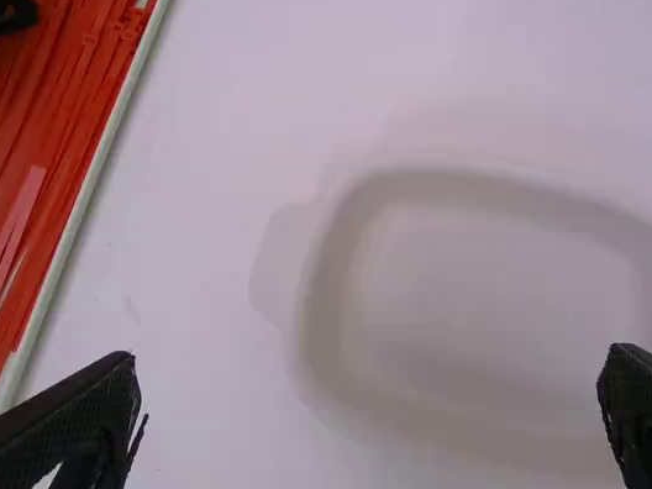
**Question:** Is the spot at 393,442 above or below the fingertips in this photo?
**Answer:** below

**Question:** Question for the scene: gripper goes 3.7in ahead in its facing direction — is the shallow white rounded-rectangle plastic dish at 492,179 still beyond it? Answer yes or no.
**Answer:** yes

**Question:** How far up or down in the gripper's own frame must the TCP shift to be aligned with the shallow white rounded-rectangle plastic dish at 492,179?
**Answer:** 1.6in down

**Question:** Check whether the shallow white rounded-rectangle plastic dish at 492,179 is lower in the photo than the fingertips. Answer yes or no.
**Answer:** no

